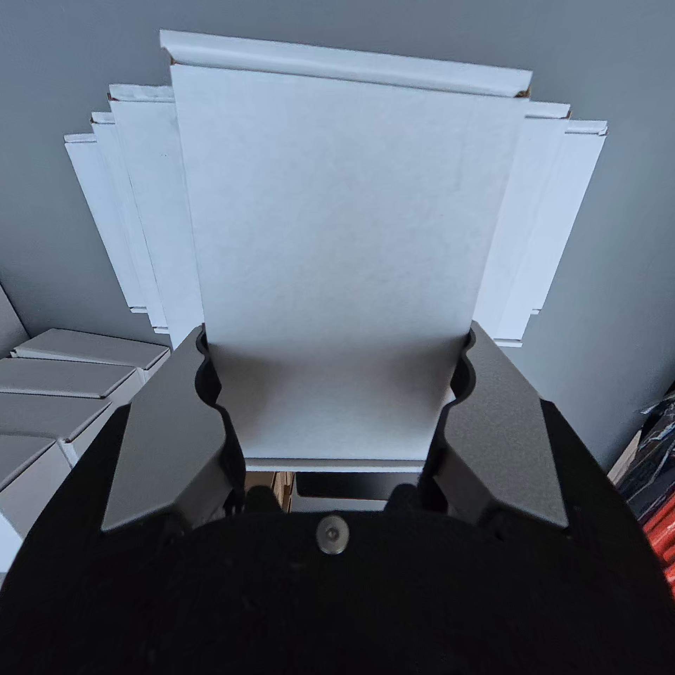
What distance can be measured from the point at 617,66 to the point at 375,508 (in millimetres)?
652

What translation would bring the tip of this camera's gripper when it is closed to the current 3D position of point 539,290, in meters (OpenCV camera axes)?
(0.200, -0.033, 0.125)

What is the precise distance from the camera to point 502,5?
22.2 cm

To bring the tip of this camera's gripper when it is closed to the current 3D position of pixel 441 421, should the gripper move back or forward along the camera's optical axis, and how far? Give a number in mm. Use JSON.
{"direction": "back", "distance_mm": 77}

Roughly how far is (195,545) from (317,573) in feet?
0.071

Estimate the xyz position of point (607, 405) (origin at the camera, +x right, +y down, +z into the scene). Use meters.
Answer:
(0.387, 0.097, 0.406)

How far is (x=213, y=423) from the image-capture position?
7.6cm

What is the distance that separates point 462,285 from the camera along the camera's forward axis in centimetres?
10.4

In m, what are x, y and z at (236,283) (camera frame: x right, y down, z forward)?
(-0.035, -0.019, 0.098)

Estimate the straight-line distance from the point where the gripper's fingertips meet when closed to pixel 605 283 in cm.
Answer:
35.6

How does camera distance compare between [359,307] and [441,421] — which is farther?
[359,307]

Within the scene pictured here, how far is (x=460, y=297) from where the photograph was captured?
0.106m

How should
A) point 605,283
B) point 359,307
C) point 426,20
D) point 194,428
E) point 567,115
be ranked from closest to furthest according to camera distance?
point 194,428 → point 359,307 → point 567,115 → point 426,20 → point 605,283

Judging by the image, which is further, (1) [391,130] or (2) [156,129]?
(2) [156,129]

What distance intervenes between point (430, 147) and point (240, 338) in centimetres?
8.9

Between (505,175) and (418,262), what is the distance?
36 millimetres

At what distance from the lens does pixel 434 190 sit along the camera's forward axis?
8.9 cm

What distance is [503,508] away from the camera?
0.058 m

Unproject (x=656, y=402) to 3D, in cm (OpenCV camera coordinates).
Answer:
(43.8, 8.9, 38.9)

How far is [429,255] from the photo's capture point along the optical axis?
0.098 meters

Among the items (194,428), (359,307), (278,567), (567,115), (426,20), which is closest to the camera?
(278,567)

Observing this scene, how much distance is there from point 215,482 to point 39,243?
0.426 metres

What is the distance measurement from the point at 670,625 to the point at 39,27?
46.8 centimetres

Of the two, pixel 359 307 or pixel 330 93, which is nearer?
pixel 330 93

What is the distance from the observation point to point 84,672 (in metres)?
0.037

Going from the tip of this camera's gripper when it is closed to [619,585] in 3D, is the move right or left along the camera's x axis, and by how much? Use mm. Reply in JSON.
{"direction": "right", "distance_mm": 49}

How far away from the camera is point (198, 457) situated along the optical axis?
0.067 metres
